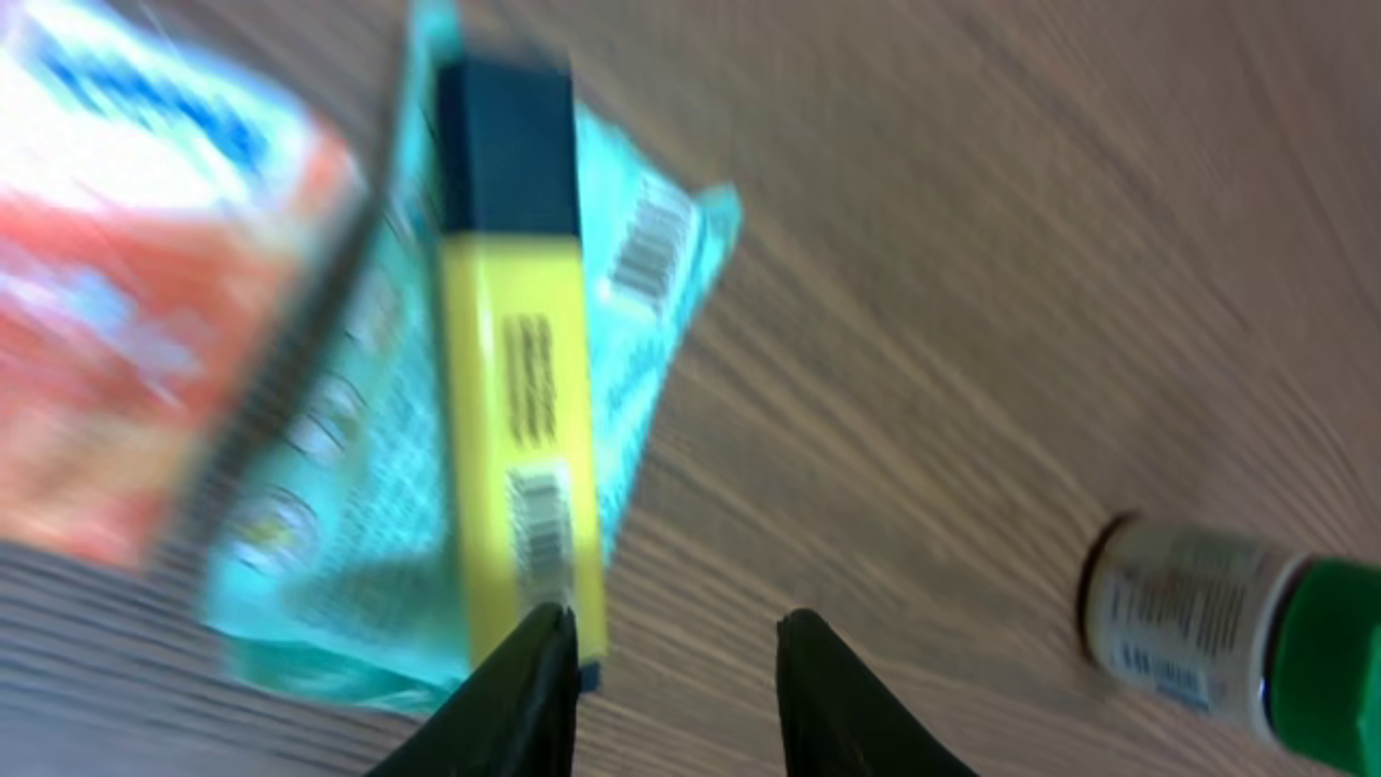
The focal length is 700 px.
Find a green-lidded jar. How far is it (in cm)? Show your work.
Pixel: (1231, 622)
Opposite edges: (1221, 719), (1261, 542)
Size in the image = sqrt((1261 - 1221)^2 + (719 - 542)^2) = 181 px
Real size: about 6.1 cm
Distance = focal length * real size / size in the image = 700 * 6.1 / 181 = 23.6 cm
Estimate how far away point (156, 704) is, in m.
0.13
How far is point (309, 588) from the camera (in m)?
0.11
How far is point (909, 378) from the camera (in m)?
0.22
